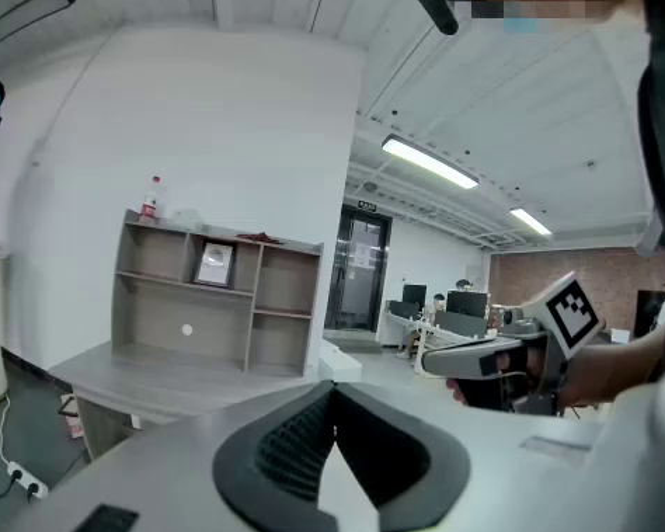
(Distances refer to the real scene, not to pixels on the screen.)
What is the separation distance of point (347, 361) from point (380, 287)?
8.999 feet

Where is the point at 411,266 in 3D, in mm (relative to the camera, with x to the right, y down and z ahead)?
(1672, -9, 4331)

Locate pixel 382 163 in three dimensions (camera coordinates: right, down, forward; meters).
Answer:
(0.684, -1.415, 2.747)

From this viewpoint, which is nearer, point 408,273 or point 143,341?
point 143,341

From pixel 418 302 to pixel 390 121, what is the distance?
2.71 metres

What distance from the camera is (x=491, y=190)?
2699mm

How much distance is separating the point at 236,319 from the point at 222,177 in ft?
2.27

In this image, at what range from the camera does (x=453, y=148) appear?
219.1 cm

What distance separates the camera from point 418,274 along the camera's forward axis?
14.279 feet

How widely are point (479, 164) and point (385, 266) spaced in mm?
2468

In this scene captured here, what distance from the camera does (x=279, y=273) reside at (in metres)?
0.99

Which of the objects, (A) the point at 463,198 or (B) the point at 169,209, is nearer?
(B) the point at 169,209

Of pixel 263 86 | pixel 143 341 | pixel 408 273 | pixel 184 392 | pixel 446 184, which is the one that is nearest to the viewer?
pixel 184 392

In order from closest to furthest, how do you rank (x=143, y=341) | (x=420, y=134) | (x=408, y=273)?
(x=143, y=341), (x=420, y=134), (x=408, y=273)

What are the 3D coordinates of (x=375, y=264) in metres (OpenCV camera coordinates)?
(0.872, -0.032, 4.272)

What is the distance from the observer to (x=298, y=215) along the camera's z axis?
3.397ft

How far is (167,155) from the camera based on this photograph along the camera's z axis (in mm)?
850

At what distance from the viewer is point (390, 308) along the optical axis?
398.7cm

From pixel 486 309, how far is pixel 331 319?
2692 mm

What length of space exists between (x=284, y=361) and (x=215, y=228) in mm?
728

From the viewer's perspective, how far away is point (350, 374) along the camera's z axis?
1525 mm

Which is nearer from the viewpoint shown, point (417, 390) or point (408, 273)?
point (417, 390)

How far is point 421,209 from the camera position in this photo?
4.08m
